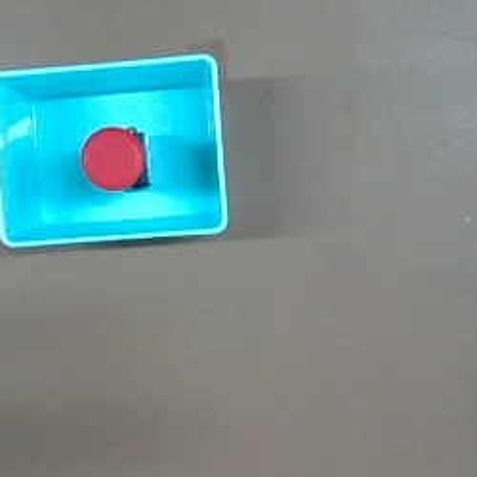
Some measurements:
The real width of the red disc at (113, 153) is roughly 3.8 cm.
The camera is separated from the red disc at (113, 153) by 44.2 cm.
